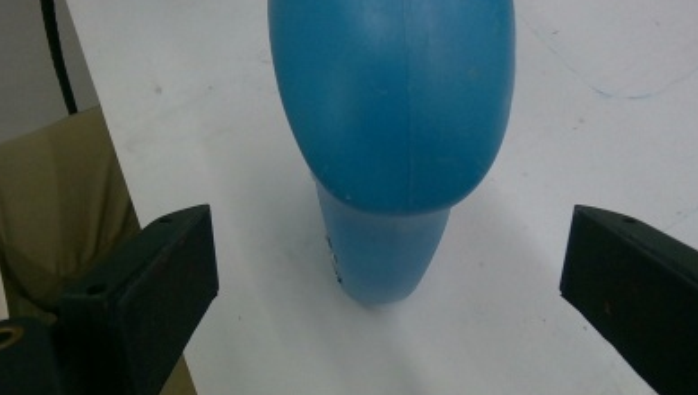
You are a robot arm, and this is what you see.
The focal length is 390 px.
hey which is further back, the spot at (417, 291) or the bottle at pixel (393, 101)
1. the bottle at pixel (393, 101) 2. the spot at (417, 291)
2

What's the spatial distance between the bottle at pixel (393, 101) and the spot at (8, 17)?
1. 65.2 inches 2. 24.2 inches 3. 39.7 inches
1

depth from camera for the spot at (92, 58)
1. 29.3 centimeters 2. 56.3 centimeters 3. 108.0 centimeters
1

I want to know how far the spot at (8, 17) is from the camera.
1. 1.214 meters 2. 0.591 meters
1

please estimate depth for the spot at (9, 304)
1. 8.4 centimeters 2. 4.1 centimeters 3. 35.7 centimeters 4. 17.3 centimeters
3

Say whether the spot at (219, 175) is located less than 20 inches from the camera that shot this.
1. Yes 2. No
1

